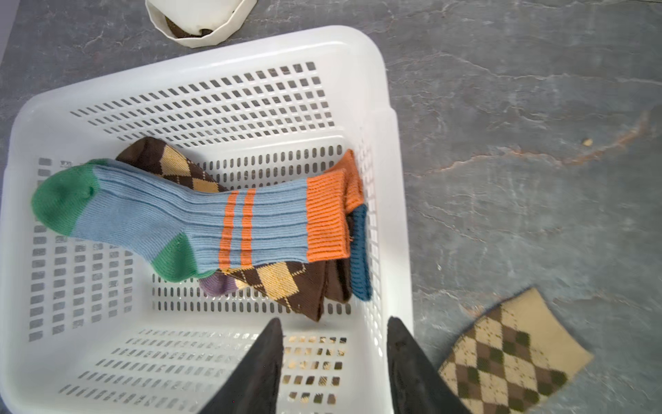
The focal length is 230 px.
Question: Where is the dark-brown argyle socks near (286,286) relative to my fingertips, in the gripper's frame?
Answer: 0.045 m to the left, 0.078 m down and 0.101 m forward

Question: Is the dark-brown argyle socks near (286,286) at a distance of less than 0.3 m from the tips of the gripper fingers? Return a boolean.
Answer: true

